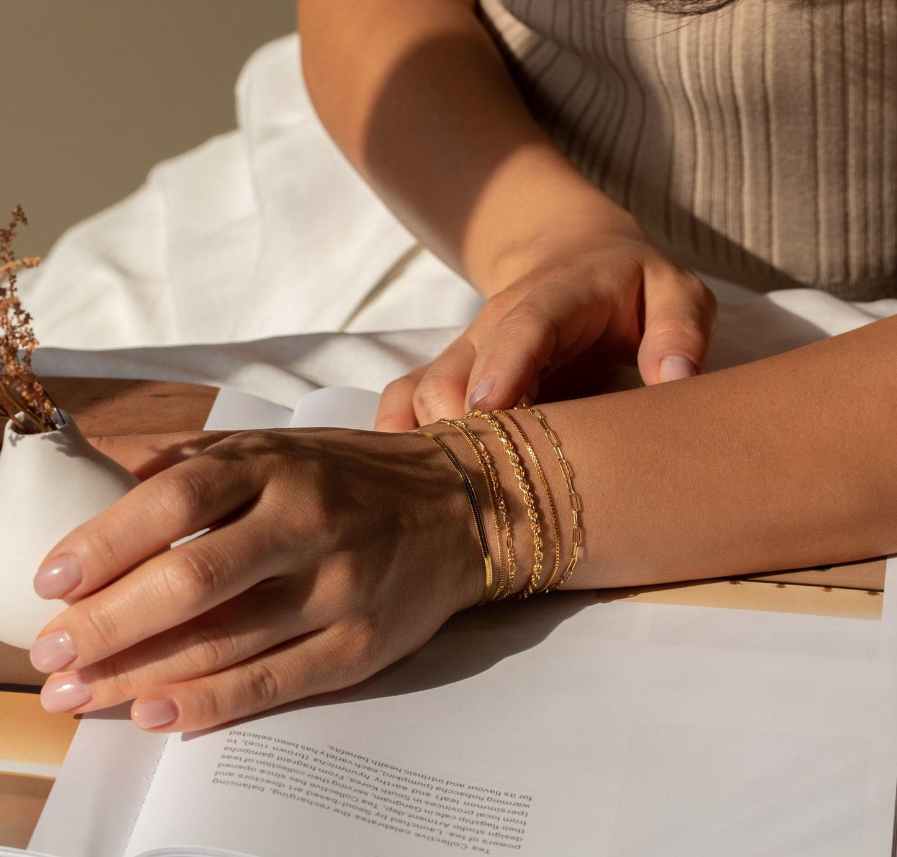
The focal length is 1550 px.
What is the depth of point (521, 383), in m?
0.53
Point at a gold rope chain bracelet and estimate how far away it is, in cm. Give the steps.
Location: (526, 497)
Opposite edges: (485, 411), (534, 590)
Apparent size = √((534 − 485)² + (590 − 411)²) = 186 px
True size ≈ 6.0 cm
Distance = focal length × true size / apparent size = 1550 × 6.0 / 186 = 50.0 cm
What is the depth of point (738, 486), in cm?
50.2
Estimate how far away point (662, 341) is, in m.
0.55
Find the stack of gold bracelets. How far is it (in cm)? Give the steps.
Location: (499, 505)
Opposite edges: (493, 411), (538, 592)
Apparent size = √((538 − 493)² + (592 − 411)²) = 187 px
True size ≈ 6.0 cm
Distance = focal length × true size / apparent size = 1550 × 6.0 / 187 = 49.7 cm
